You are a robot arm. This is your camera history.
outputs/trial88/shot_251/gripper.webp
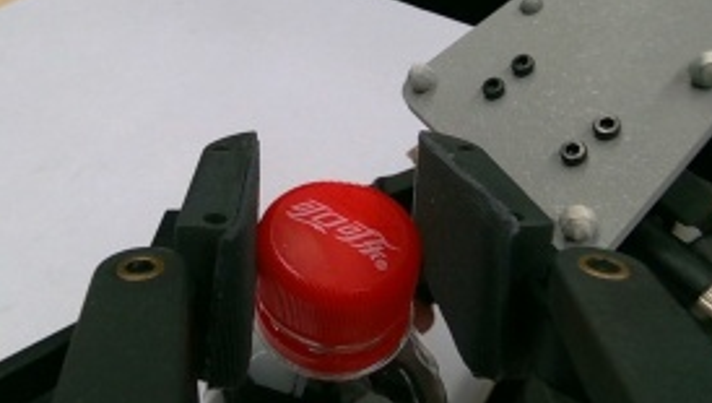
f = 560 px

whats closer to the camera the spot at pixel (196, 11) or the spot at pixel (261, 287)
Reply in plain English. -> I'd say the spot at pixel (261, 287).
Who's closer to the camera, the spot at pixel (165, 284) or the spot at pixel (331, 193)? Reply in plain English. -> The closer one is the spot at pixel (165, 284).
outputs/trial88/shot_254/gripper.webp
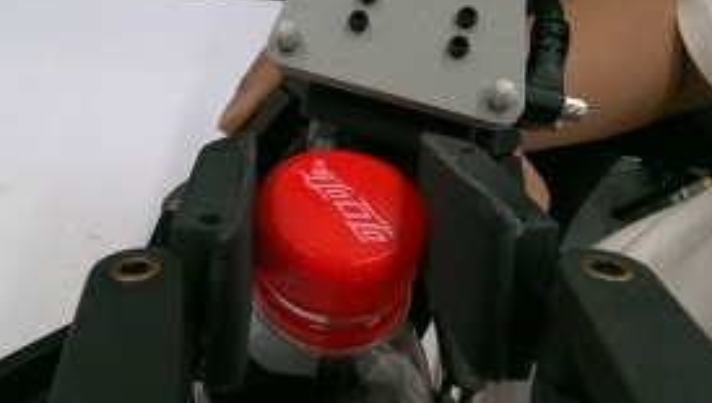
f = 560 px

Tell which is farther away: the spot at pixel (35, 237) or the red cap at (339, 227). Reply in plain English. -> The spot at pixel (35, 237) lies farther out.
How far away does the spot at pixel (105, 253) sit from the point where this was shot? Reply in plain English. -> Somewhere near 0.305 m.
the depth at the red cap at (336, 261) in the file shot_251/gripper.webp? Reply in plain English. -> It's 0.092 m away.
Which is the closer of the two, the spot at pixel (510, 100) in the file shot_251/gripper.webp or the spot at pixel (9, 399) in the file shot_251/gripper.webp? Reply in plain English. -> Should be the spot at pixel (9, 399) in the file shot_251/gripper.webp.
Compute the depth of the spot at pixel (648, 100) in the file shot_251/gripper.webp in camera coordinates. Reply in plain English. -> The spot at pixel (648, 100) in the file shot_251/gripper.webp sits about 0.103 m away.
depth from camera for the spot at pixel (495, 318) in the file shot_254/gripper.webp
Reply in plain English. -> The depth is 0.084 m.
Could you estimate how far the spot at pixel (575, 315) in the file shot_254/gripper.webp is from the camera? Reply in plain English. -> Depth: 0.071 m.
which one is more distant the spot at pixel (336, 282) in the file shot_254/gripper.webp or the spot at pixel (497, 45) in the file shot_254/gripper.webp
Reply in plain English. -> My answer is the spot at pixel (497, 45) in the file shot_254/gripper.webp.
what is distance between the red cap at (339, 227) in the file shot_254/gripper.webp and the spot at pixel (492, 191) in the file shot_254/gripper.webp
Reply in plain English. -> It comes to 0.025 m.
